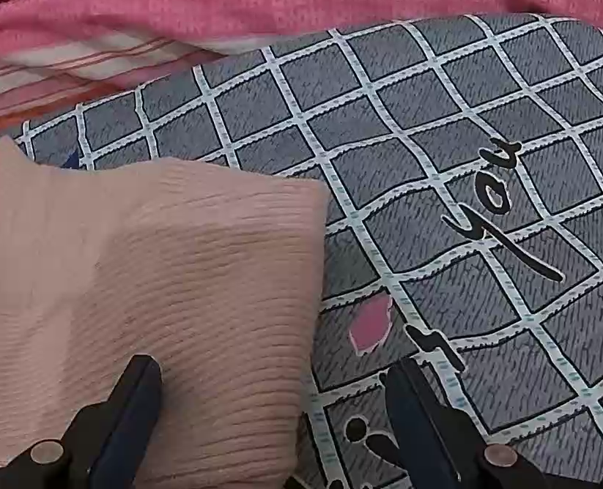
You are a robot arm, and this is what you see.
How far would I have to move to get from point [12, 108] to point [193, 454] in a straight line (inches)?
12.2
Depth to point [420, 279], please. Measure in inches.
6.8
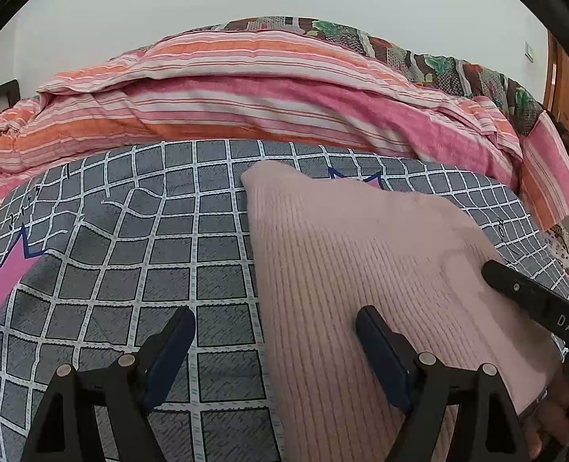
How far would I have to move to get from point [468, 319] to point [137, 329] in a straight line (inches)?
8.1
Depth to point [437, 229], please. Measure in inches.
6.8
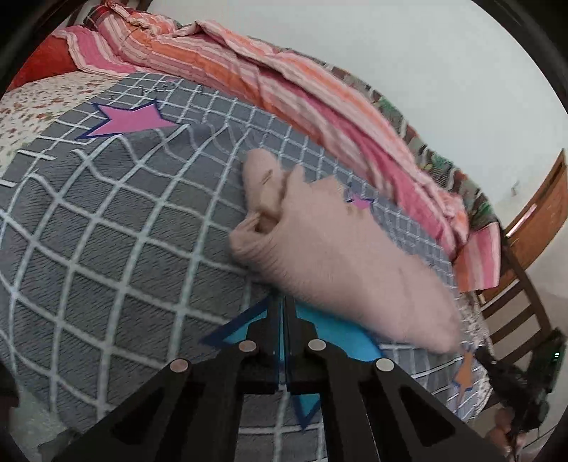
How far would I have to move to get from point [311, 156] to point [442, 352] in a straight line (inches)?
16.9
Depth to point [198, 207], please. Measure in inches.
6.9
